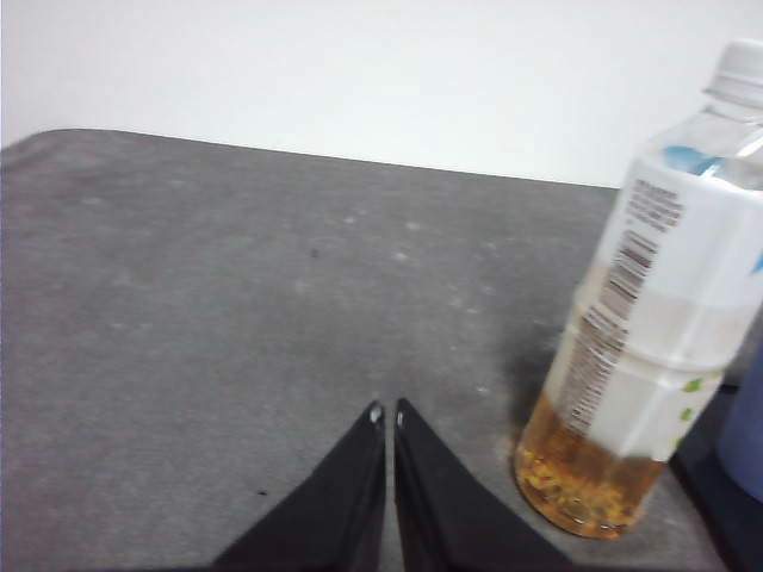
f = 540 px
The gap from the gripper tips to the bottle at <665, 300> is around 0.128 metres.
The gap from the gripper tips to the blue cup at <740, 446> is around 0.259 metres.
The gap from the gripper tips to the cap at <737, 80> is around 0.155 metres.
